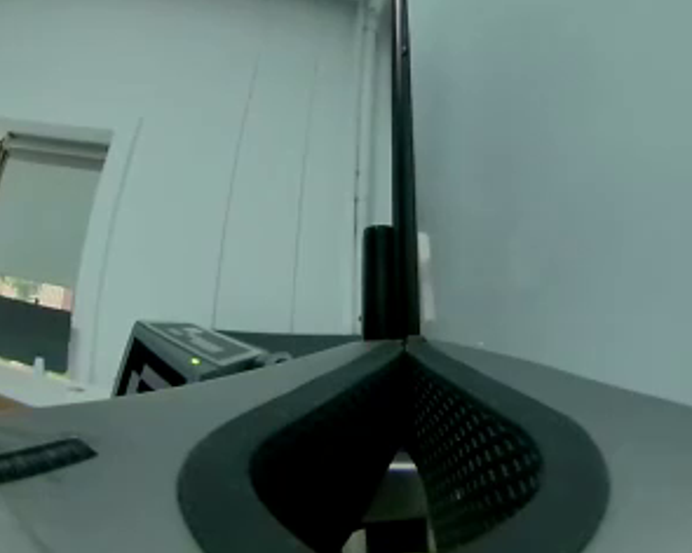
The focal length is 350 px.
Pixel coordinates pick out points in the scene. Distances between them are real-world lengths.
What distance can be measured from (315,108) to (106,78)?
978 mm

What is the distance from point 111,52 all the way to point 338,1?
1198mm

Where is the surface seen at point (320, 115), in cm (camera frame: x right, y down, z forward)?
(-13.2, -69.6, 146.6)

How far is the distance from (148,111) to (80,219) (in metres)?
0.534

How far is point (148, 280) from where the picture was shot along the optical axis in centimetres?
130.9

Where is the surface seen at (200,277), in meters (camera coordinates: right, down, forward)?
(-0.539, 0.021, 1.345)

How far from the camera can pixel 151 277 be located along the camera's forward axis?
4.309 feet

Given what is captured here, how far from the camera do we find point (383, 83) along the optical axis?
151.6cm

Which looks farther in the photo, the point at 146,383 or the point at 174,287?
the point at 174,287

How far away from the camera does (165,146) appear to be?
53.15 inches

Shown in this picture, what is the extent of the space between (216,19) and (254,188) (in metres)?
0.913

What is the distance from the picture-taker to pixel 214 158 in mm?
1381

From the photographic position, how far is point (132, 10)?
53.00 inches

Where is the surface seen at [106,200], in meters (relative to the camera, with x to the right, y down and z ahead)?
(-0.939, -0.238, 1.282)

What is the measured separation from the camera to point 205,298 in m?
1.343

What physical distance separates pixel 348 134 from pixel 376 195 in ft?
1.010

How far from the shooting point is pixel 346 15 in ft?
5.029

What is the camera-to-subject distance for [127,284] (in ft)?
4.247

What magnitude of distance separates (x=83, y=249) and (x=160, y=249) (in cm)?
29.8
